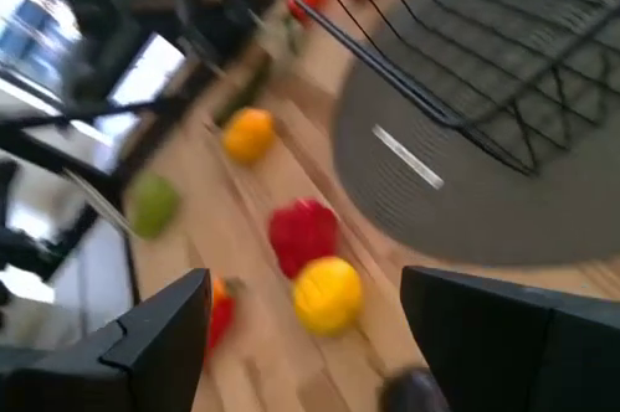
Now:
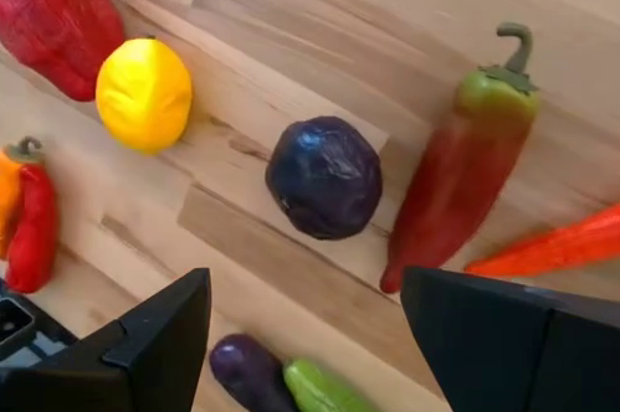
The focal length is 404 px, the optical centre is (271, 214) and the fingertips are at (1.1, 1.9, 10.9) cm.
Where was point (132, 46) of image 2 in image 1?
[335, 262]
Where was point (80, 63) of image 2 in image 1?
[299, 256]
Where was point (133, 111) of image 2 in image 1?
[315, 299]
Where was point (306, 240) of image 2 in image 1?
out of view
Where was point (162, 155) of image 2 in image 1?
[314, 338]
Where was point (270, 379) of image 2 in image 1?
out of view
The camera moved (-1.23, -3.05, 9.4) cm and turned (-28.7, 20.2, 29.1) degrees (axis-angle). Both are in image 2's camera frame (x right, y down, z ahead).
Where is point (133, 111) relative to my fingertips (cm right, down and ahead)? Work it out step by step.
Match in image 1: (315, 299)
Lens distortion: small
Corrected for the turn = (315, 299) rotated by (28.7, -20.2, -29.1) degrees = (157, 102)
Disparity in x = 157 - 133 = 24 px
Pixels from centre = 157 - 271 = -114 px
Depth = (focal length * move right - pixels from centre * move ahead) / disparity = (404 * (-1.23) - (-114) * 9.4) / 24 = (-496.92 - (-1071.6)) / 24 = 574.68 / 24 = 23.9 cm
Right of the camera = (x - centre x) * depth / focal length = (133 - 271) * 23.9 / 404 = -8.2 cm
Down from the camera = (y - centre y) * depth / focal length = (111 - 214) * 23.9 / 404 = -6.1 cm
Offset = (right, down, depth) - fingertips = (-8.2, -6.1, 23.9) - (1.1, 1.9, 10.9) = (-9.3, -8.0, 13.0) cm
Between the fingers? no
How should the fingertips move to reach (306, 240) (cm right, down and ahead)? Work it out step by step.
Match in image 1: out of view, so can't triangulate
Estimated depth ≈ 27.1 cm
Right of the camera = (x - centre x) * depth / focal length = (306 - 271) * 27.1 / 404 = 2.3 cm
Down from the camera = (y - centre y) * depth / focal length = (240 - 214) * 27.1 / 404 = 1.7 cm
Offset = (right, down, depth) - fingertips = (2.3, 1.7, 27.1) - (1.1, 1.9, 10.9) = (1.2, -0.2, 16.2) cm
Between the fingers? no
